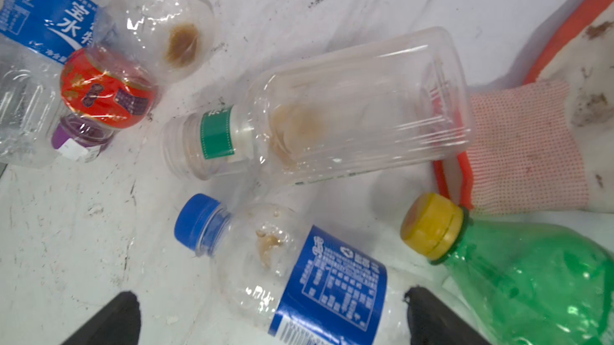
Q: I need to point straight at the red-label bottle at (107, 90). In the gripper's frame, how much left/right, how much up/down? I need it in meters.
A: To line the gripper up with the red-label bottle at (107, 90) in its own frame, it should move 0.101 meters to the left and 0.034 meters up.
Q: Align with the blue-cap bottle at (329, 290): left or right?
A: The blue-cap bottle at (329, 290)? right.
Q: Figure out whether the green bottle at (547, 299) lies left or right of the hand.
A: That's right.
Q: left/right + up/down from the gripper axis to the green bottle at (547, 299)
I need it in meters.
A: The in-plane displacement from the gripper axis to the green bottle at (547, 299) amounts to 0.116 meters to the right and 0.020 meters down.
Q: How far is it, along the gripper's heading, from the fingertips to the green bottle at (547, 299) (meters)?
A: 0.014 meters or so.
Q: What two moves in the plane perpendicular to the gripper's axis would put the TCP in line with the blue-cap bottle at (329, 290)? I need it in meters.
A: To line the gripper up with the blue-cap bottle at (329, 290) in its own frame, it should move 0.028 meters to the right and 0.028 meters down.
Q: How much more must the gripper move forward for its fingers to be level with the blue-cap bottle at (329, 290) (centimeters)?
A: About 2.5 centimeters along the axis.
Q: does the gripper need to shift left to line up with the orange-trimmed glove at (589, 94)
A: No
